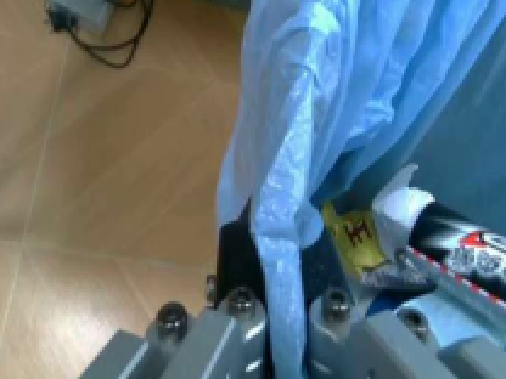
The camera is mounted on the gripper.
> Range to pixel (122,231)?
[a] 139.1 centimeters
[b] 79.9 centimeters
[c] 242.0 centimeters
b
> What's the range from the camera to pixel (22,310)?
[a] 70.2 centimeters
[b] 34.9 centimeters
a
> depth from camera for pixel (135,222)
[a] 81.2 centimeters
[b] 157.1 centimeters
a
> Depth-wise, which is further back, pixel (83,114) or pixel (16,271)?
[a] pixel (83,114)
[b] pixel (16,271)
a
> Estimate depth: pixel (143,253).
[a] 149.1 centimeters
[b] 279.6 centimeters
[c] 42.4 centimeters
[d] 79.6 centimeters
d
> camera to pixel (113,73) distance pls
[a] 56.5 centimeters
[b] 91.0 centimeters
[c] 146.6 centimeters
b
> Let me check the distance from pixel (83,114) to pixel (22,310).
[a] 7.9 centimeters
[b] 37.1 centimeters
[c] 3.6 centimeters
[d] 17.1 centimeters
b
